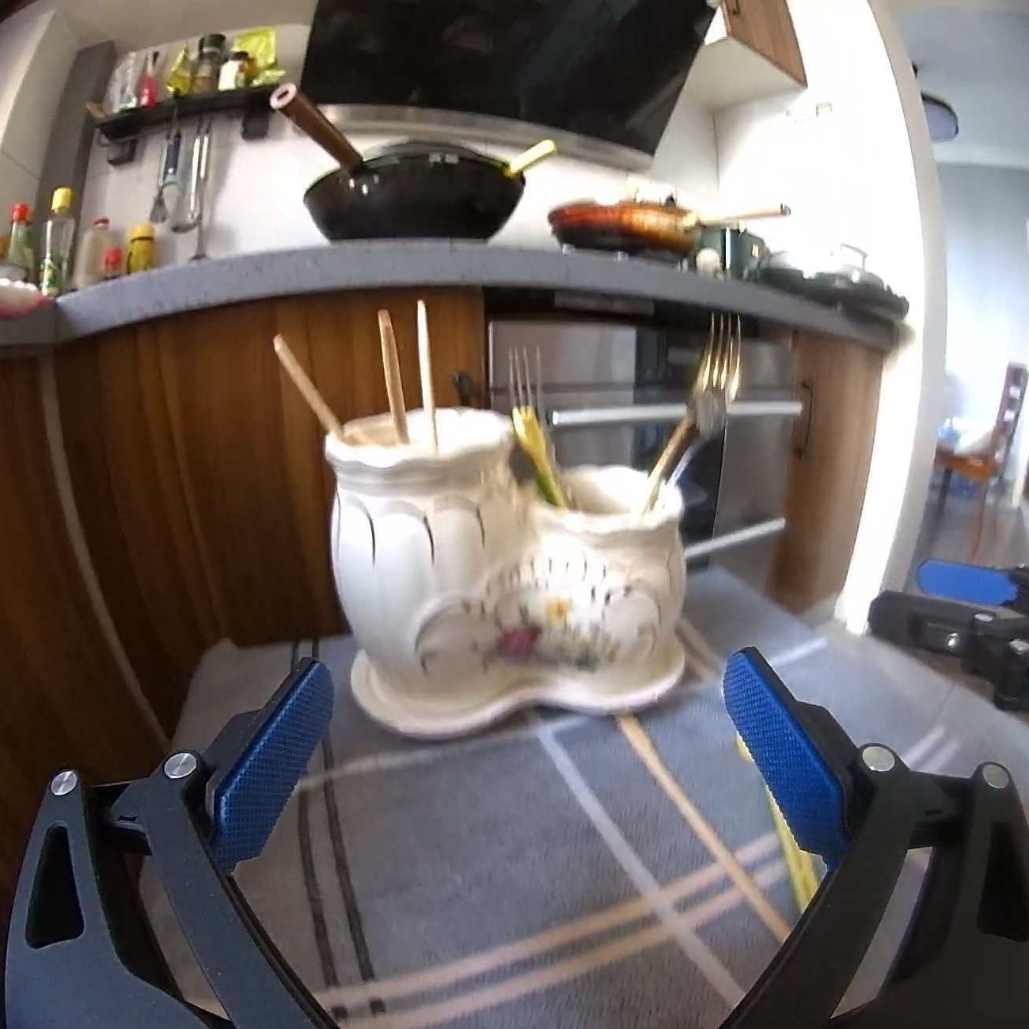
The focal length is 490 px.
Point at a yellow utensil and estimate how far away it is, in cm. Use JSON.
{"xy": [535, 452], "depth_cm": 24.3}
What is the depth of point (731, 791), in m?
0.195
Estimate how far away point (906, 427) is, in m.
0.905
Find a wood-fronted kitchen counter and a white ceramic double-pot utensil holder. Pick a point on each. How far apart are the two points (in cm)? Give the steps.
Wood-fronted kitchen counter: at (373, 266), depth ≈ 38.9 cm
White ceramic double-pot utensil holder: at (507, 586), depth ≈ 20.4 cm
Gap in the image plane ≈ 29.6 cm
Depth gap = 38.9 - 20.4 = 18.5 cm
Straight-line distance = sqrt(gap in the image plane^2 + depth gap^2) = sqrt(29.6^2 + 18.5^2) = 34.9 cm
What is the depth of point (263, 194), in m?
0.717
